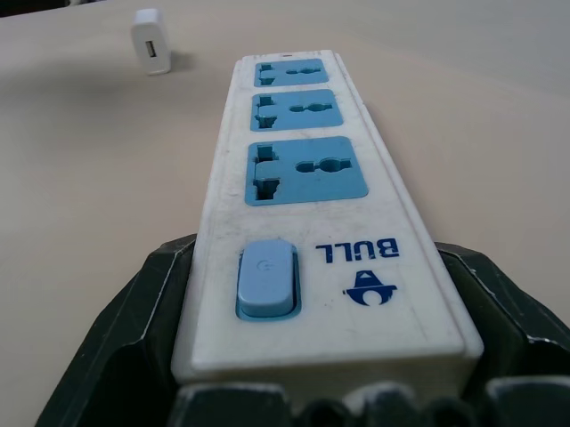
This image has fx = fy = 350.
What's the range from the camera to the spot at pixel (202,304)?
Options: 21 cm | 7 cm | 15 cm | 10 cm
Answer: 7 cm
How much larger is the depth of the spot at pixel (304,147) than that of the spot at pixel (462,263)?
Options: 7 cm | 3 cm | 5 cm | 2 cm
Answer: 3 cm
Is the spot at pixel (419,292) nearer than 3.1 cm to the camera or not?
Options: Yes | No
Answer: No
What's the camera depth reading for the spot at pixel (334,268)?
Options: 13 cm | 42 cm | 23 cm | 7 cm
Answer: 7 cm
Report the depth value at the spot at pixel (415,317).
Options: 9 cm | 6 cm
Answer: 6 cm
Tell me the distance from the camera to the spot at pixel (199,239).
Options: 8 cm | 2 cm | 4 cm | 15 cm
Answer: 8 cm
